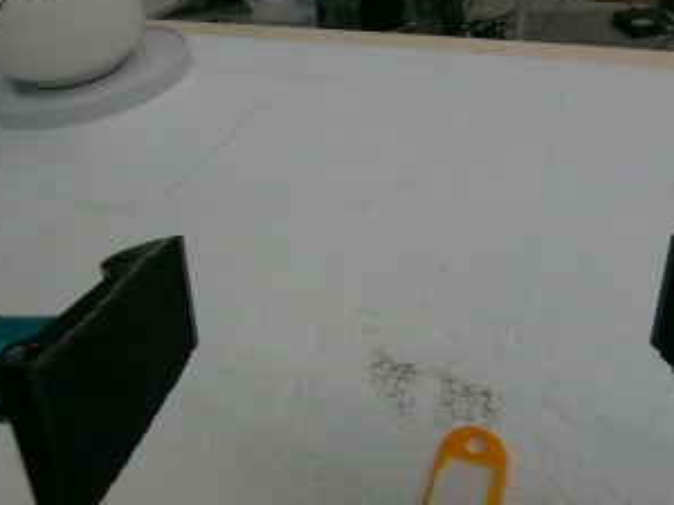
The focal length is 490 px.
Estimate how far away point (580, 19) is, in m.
2.04
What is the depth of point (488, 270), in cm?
21.8
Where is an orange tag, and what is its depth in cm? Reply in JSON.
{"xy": [468, 479], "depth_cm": 15.2}
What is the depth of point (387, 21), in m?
1.67
